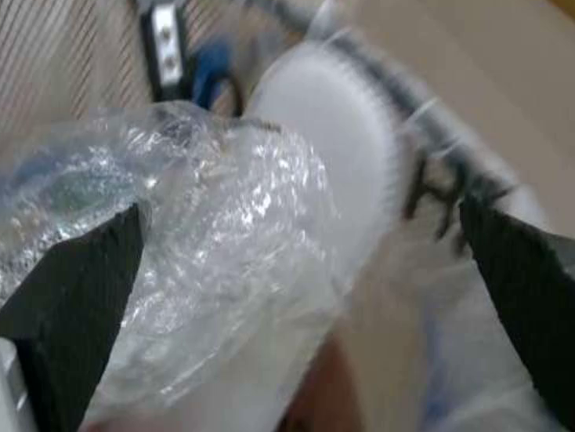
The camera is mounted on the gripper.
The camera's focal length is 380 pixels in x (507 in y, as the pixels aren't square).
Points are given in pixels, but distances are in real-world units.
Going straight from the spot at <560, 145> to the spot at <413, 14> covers 2.0 ft.
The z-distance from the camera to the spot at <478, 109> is 4.1 ft.
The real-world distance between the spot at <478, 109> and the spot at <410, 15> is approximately 1.2 ft.
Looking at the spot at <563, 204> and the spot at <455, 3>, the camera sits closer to the spot at <563, 204>.
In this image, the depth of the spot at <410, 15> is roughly 4.7 ft.
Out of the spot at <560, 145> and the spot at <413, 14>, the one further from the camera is the spot at <413, 14>.
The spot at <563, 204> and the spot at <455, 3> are 2.0 ft apart.
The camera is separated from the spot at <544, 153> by 3.7 ft.
